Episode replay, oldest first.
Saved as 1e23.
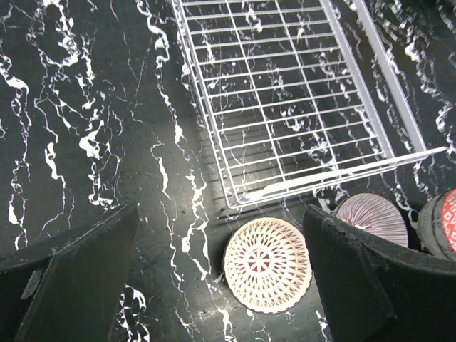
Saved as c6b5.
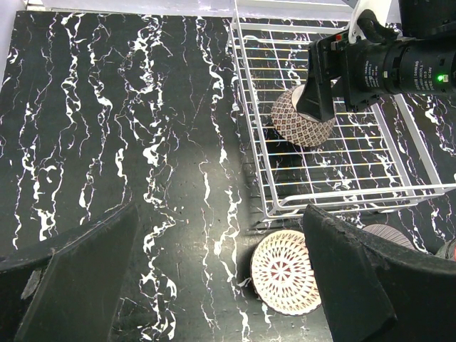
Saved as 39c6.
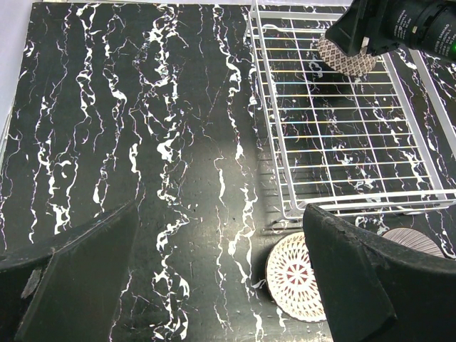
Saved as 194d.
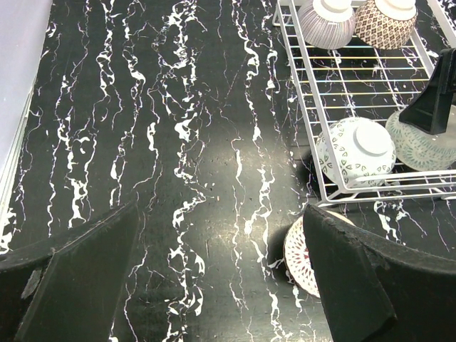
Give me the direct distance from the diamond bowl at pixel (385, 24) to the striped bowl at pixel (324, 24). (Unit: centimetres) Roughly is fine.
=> 11 cm or so.
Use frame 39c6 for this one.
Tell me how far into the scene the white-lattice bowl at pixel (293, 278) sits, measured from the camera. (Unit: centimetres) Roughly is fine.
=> It's 40 cm away.
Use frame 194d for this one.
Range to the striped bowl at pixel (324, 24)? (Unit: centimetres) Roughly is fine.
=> It's 47 cm away.
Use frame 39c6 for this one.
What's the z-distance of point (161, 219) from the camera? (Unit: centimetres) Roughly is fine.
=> I'd say 43 cm.
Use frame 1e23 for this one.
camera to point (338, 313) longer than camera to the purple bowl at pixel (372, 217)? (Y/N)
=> N
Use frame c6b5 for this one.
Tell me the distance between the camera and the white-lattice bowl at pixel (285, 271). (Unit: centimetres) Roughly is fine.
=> Estimated at 42 cm.
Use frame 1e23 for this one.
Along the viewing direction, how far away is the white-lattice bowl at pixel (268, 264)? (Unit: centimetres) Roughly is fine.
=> Close to 38 cm.
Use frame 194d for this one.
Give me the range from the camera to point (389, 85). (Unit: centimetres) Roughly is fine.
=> About 54 cm from the camera.
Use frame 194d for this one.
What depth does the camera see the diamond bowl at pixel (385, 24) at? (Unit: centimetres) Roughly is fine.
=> Its depth is about 48 cm.
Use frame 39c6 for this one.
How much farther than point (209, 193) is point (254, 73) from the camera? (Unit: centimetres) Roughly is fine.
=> I'd say 9 cm.
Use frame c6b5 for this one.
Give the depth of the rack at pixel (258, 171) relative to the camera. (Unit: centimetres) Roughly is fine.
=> The rack at pixel (258, 171) sits about 48 cm away.
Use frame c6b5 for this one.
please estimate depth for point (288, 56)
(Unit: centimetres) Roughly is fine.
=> The depth is 62 cm.
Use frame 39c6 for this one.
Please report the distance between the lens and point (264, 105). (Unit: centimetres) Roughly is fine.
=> Maybe 51 cm.
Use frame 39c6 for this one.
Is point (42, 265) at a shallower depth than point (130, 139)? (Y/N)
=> Y
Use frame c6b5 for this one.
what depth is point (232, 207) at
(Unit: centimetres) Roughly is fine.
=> Roughly 47 cm.
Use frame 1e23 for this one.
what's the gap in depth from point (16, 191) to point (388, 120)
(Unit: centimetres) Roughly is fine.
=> Close to 13 cm.
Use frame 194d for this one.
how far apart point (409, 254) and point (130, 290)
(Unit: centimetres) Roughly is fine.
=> Close to 37 cm.
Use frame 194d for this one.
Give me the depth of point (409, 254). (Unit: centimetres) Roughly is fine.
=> Depth: 8 cm.
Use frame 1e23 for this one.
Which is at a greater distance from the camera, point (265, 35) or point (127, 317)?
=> That's point (265, 35).
